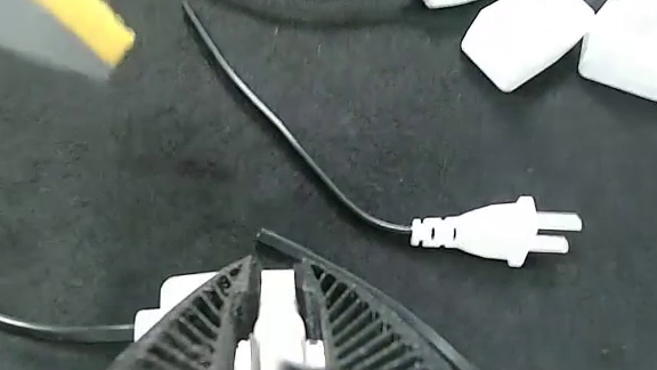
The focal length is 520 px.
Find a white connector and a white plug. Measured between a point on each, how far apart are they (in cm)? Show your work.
White connector: at (501, 231), depth ≈ 16.8 cm
White plug: at (519, 37), depth ≈ 20.1 cm
Difference in the image plane ≈ 7.6 cm
Depth difference = 20.1 − 16.8 = 3.3 cm
Distance = √(difference in the image plane² + depth difference²) = √(7.6² + 3.3²) = 8.3 cm
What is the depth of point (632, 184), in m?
0.200
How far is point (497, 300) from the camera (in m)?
0.174
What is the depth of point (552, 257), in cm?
18.3
